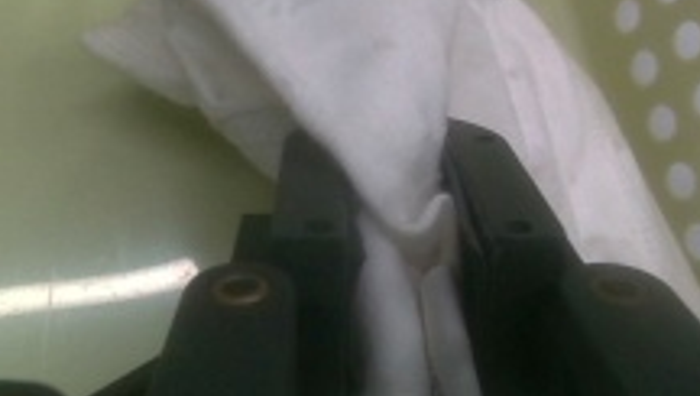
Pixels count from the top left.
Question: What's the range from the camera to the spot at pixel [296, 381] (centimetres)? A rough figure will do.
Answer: 6

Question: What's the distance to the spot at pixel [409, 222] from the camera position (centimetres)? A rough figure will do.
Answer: 9

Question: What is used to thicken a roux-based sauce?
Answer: Flour cooked in fat

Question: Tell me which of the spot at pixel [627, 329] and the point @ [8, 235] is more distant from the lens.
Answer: point @ [8, 235]

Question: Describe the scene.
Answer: A dark two-jawed gripper holds a bunched white cloth. Behind it is a pale greenish surface with a bright streak of reflected light on the left. On the right is a green surface with rows of pale round dots or holes.

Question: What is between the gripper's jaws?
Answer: A white cloth

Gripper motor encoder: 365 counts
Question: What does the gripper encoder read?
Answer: The gripper motor encoder reads 365 counts.

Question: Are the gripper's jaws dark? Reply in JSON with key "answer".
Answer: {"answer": "yes"}

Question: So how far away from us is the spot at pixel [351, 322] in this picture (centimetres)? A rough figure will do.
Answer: 9

